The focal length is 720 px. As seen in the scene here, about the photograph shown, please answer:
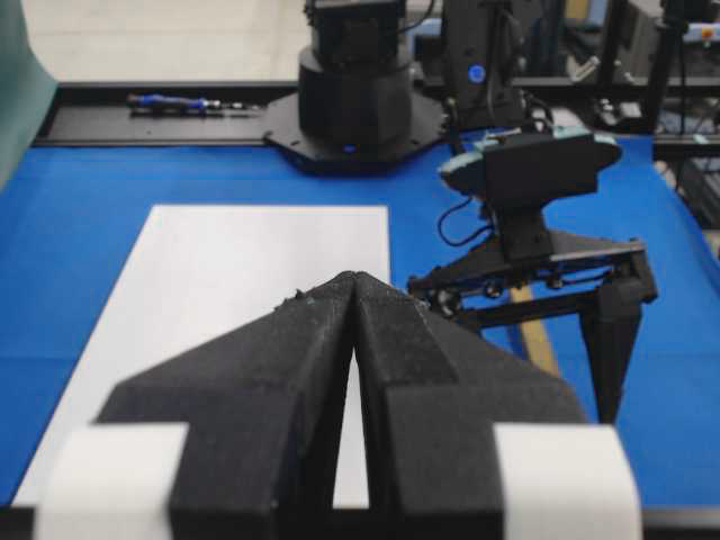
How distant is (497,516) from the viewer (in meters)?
0.049

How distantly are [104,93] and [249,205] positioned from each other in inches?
13.62

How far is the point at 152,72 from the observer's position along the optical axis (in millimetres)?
2756

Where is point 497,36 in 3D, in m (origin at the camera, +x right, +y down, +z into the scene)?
(0.114, -0.175, 0.545)

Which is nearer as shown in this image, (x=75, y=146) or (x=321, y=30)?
(x=321, y=30)

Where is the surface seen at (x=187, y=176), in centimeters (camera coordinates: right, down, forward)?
(-16.7, -9.3, 74.0)

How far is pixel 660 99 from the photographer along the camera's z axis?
0.846m

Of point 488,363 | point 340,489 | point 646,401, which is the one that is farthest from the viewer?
point 340,489

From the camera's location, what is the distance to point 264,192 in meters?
0.712

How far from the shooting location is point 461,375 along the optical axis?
6.5cm

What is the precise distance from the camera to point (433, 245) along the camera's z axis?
0.642m

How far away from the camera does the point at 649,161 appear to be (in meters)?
0.765

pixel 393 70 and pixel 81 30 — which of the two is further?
pixel 81 30

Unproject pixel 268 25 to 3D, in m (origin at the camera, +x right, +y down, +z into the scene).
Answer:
(-0.359, -1.076, 3.196)

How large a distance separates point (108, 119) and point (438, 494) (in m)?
0.877

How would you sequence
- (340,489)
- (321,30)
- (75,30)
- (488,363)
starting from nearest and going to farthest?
(488,363), (340,489), (321,30), (75,30)

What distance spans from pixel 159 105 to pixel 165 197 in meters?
0.227

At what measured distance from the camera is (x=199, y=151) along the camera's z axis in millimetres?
783

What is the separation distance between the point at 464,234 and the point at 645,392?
569 millimetres

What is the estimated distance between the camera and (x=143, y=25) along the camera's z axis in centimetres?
318.9

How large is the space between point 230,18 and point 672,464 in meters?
3.431

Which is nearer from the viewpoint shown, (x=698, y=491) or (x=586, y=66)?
(x=698, y=491)

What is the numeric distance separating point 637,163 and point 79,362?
2.479 ft
